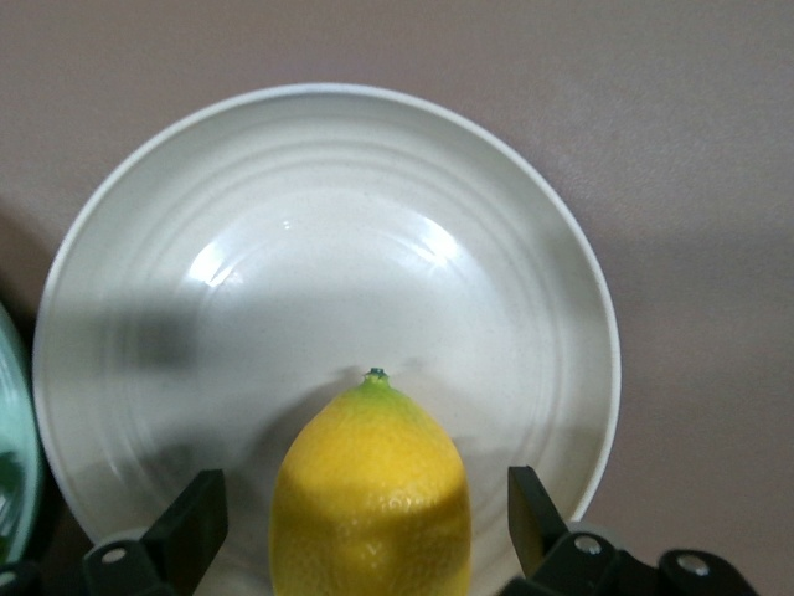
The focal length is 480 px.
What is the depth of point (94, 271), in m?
0.156
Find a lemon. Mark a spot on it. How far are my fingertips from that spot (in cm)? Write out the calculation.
Where the fingertips would meet: pixel (368, 474), depth ≈ 16.4 cm
Lemon: pixel (371, 491), depth ≈ 12.4 cm
Forward = object depth − fingertip depth = 12.4 − 16.4 = -4.0 cm
Right of the fingertips ≈ 0.3 cm
Down from the fingertips ≈ -1.0 cm
Distance = √(forward² + right² + down²) = √((-4.0)² + 0.3² + (-1.0)²) = 4.1 cm
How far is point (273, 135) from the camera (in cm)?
15.9
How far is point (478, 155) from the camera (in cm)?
15.9
